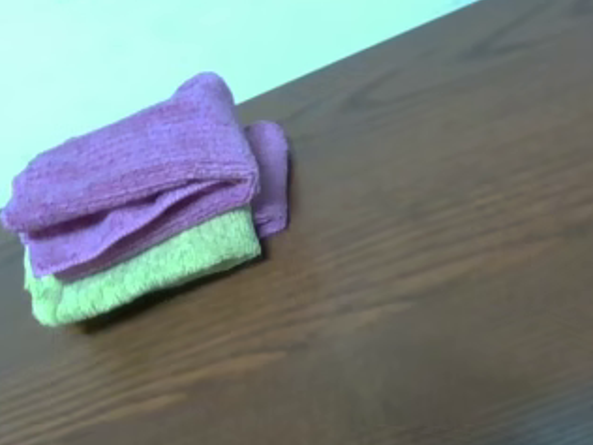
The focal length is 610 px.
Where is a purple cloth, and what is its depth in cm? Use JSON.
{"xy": [145, 177], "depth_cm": 35.4}
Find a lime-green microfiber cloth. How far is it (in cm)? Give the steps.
Location: (214, 245)
Edges: (30, 293), (257, 242)
Size in the image = sqrt((257 - 30)^2 + (293 - 242)^2) = 233 px
Physical size ≈ 14.1 cm
Distance = focal length * physical size / size in the image = 610 * 14.1 / 233 = 36.9 cm
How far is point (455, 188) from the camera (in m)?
0.385
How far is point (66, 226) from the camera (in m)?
0.360
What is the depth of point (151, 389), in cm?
34.6
